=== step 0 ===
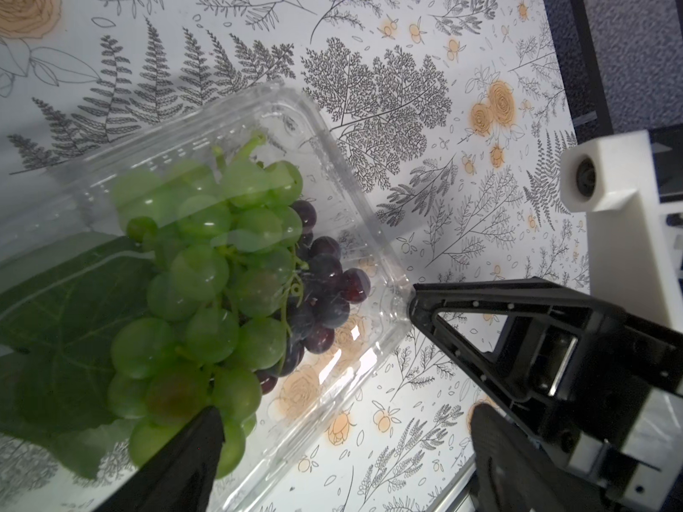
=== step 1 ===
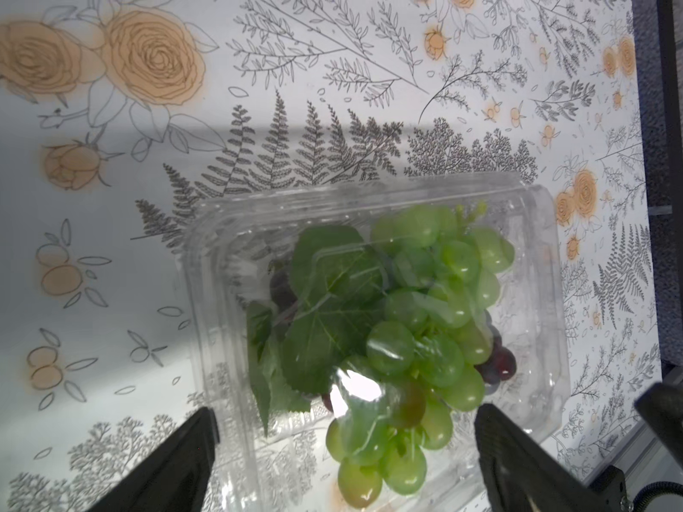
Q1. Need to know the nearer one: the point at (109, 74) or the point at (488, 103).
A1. point at (109, 74)

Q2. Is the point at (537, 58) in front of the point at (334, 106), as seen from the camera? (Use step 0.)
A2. No

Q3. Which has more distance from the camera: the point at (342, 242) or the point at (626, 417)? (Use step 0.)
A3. point at (342, 242)

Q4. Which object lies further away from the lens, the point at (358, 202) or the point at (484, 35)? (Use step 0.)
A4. point at (484, 35)

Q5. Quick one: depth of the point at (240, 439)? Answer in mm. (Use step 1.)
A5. 149

